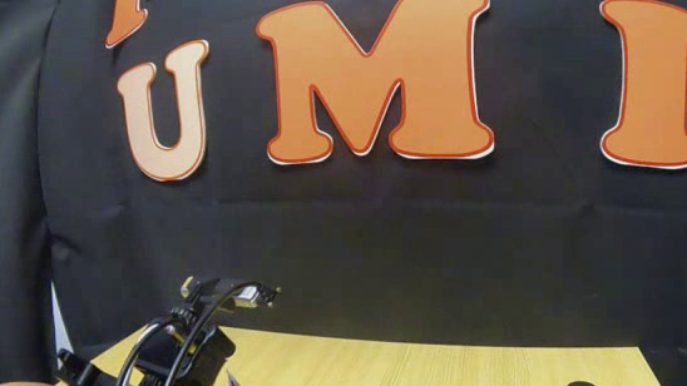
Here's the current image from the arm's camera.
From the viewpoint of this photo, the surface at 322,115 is 68 centimetres away.
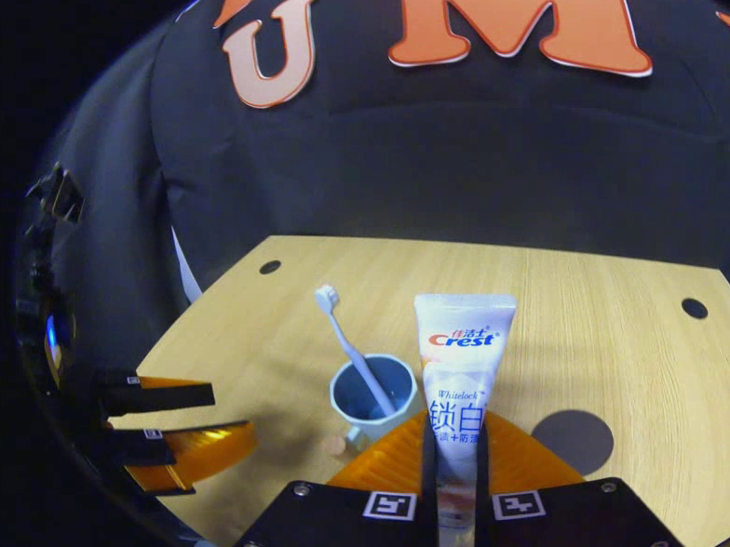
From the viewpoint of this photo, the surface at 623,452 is 17 centimetres away.
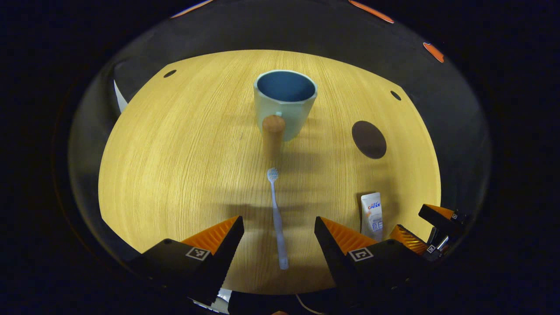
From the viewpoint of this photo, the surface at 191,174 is 20 centimetres away.
